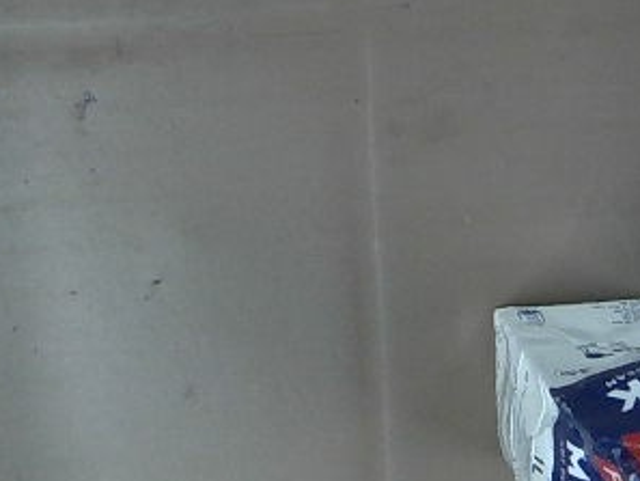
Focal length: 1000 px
[request] I'm trying to tell which is farther from the camera, pixel [39, 359] or pixel [632, 479].
[reply] pixel [39, 359]
[request] Give me the range from the camera to pixel [561, 29]. Answer in inches. Digits only.
[reply] 16
[request] Report the point-to-point distance between pixel [632, 479] and pixel [388, 46]. Answer in inches. Digits only.
[reply] 9
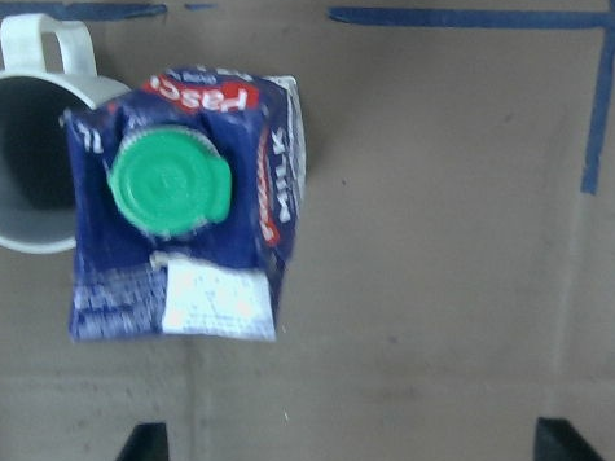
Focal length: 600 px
[request] I'm trying to tell which is farther from the camera, pixel [525, 119] or pixel [275, 162].
[reply] pixel [525, 119]
[request] Give me the range from the camera to pixel [518, 294]. Answer in inches. Digits only.
[reply] 15
[request] Report the point-to-point distance between pixel [192, 310] and pixel [3, 253]. Answer in inches. Digits only.
[reply] 10
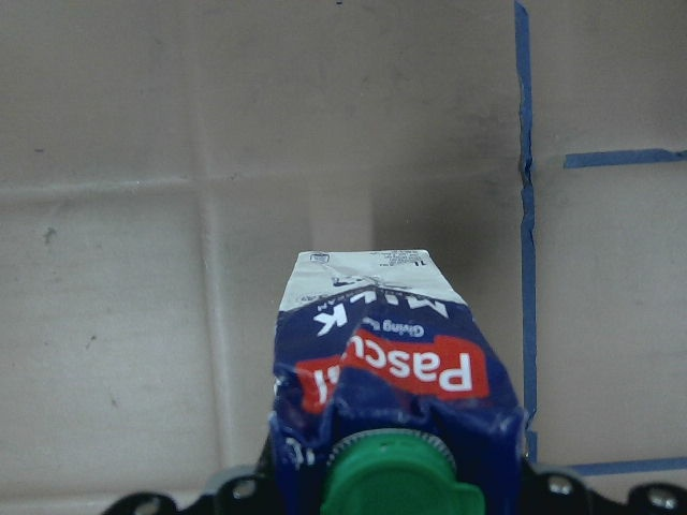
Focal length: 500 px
[request] I'm trying to tell which is farther from the camera, pixel [334, 365] or pixel [428, 85].
[reply] pixel [428, 85]
[request] Give me the range from the camera to pixel [522, 475]. Answer in inches. Digits only.
[reply] 5
[request] Report the point-to-point distance between pixel [165, 21] and pixel [522, 475]. Answer in inches. Digits only.
[reply] 14
